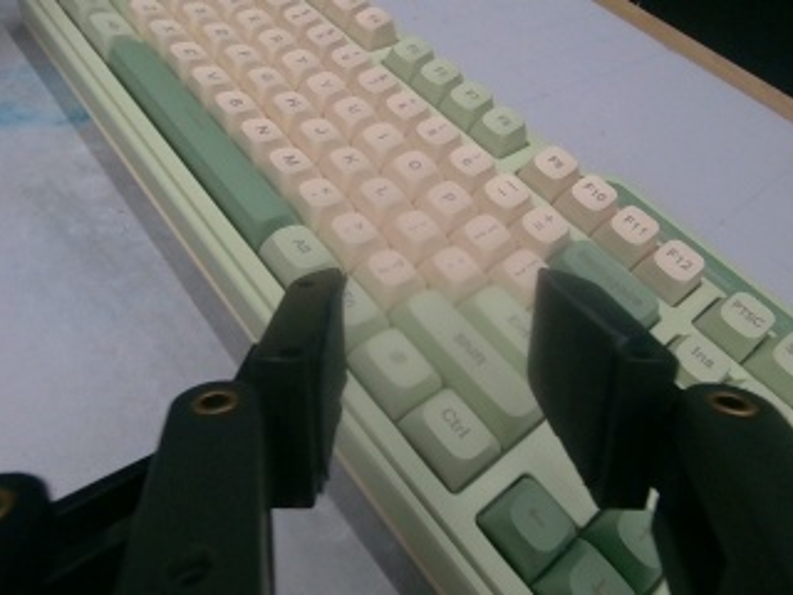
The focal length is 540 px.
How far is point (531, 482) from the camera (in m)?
0.136
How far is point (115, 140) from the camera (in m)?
0.208
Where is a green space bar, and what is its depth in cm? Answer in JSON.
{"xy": [256, 209], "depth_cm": 17.1}
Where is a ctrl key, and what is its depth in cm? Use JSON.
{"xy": [452, 440], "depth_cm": 13.5}
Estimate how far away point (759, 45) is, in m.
1.424
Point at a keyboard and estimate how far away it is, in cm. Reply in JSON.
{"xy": [320, 152], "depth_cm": 19.6}
